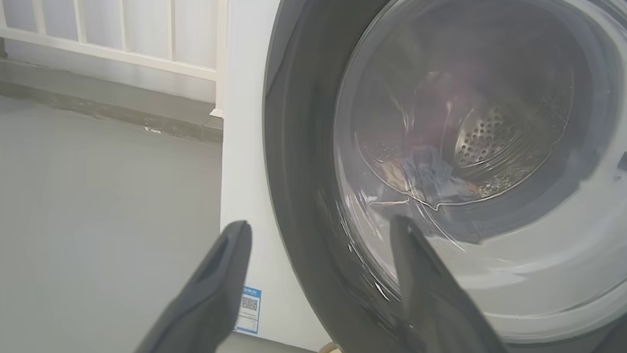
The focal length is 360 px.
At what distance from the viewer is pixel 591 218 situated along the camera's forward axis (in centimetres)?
43.4

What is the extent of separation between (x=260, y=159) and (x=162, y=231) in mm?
508

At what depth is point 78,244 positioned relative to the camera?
0.791 m

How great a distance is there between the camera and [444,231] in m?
0.481

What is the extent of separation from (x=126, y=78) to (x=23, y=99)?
0.375 m

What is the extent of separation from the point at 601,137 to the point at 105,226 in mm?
958

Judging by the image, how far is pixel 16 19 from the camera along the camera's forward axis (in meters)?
1.347

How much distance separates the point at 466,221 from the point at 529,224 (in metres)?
0.083

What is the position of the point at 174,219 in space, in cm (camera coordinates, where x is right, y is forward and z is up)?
(-34.4, 90.5, -11.0)

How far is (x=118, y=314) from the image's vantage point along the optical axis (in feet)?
2.128

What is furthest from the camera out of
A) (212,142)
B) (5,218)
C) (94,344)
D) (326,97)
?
(212,142)

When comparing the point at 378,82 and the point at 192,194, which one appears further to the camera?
the point at 192,194

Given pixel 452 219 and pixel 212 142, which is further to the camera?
pixel 212 142

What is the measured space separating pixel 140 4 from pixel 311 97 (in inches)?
44.81

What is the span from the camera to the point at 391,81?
41.6cm

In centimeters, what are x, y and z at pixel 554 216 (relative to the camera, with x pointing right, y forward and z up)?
(31.6, 44.6, -5.2)

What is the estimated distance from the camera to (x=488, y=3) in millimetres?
358

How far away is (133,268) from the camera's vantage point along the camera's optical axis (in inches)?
29.40

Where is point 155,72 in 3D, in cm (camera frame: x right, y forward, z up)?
(-61.2, 142.4, 40.3)

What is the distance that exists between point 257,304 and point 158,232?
0.395 metres

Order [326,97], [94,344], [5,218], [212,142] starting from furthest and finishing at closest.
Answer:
[212,142] → [5,218] → [94,344] → [326,97]

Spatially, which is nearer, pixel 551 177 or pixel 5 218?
pixel 551 177

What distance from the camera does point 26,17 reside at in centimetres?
133.6
